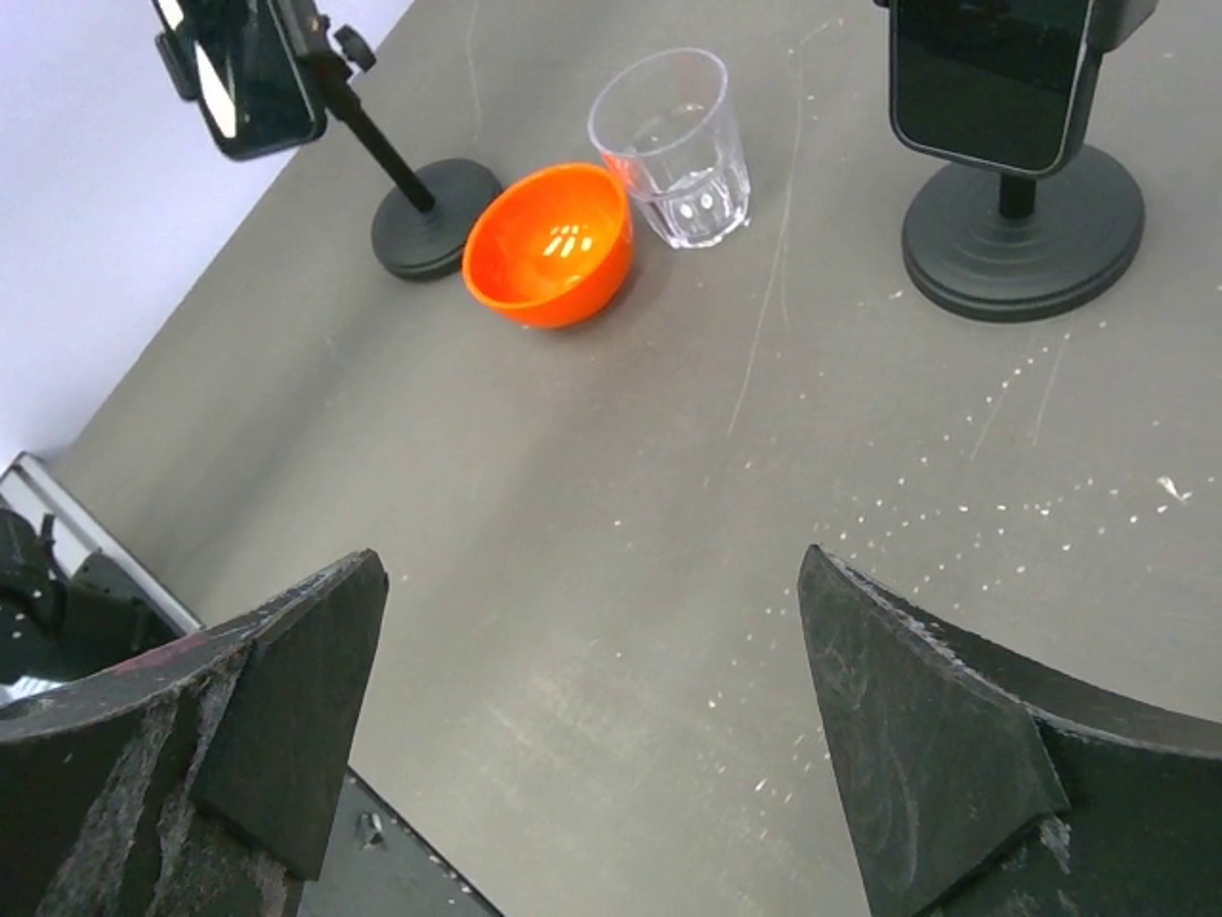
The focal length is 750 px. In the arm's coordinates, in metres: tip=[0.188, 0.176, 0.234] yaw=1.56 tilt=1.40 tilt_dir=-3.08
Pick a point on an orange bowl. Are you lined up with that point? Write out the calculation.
Orange bowl: pixel (548, 247)
Going straight down, the gripper lands at: (797, 743)
Offset right in the picture ≈ -0.115 m
Offset up in the picture ≈ 0.311 m
Picture right, in the arm's axes = (cos(yaw), sin(yaw)) = (cos(1.56), sin(1.56)) = (0.011, 1.000)
Picture up, in the arm's axes = (-sin(yaw), cos(yaw)) = (-1.000, 0.011)
Move = offset right × picture right + offset up × picture up = -0.115 × (0.011, 1.000) + 0.311 × (-1.000, 0.011) = (-0.312, -0.112) m
New position = tip + move = (0.188, 0.176) + (-0.312, -0.112) = (-0.124, 0.064) m
Length of the move = √((-0.312)² + (-0.112)²) = 0.331 m
Lined up (within 0.02 m)? 0.331 ≥ 0.02, so no
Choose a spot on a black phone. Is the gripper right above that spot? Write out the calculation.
Black phone: pixel (231, 48)
Going straight down, the gripper lands at: (797, 743)
Offset right in the picture ≈ -0.228 m
Offset up in the picture ≈ 0.348 m
Picture right, in the arm's axes = (cos(yaw), sin(yaw)) = (cos(1.56), sin(1.56)) = (0.011, 1.000)
Picture up, in the arm's axes = (-sin(yaw), cos(yaw)) = (-1.000, 0.011)
Move = offset right × picture right + offset up × picture up = -0.228 × (0.011, 1.000) + 0.348 × (-1.000, 0.011) = (-0.351, -0.224) m
New position = tip + move = (0.188, 0.176) + (-0.351, -0.224) = (-0.163, -0.048) m
Length of the move = √((-0.351)² + (-0.224)²) = 0.416 m
Lined up (within 0.02 m)? 0.416 ≥ 0.02, so no
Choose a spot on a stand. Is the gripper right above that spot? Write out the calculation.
Stand: pixel (995, 256)
Going straight down, the gripper lands at: (797, 743)
Offset right in the picture ≈ 0.134 m
Offset up in the picture ≈ 0.222 m
Picture right, in the arm's axes = (cos(yaw), sin(yaw)) = (cos(1.56), sin(1.56)) = (0.011, 1.000)
Picture up, in the arm's axes = (-sin(yaw), cos(yaw)) = (-1.000, 0.011)
Move = offset right × picture right + offset up × picture up = 0.134 × (0.011, 1.000) + 0.222 × (-1.000, 0.011) = (-0.221, 0.136) m
New position = tip + move = (0.188, 0.176) + (-0.221, 0.136) = (-0.033, 0.312) m
Length of the move = √((-0.221)² + 0.136²) = 0.259 m
Lined up (within 0.02 m)? 0.259 ≥ 0.02, so no
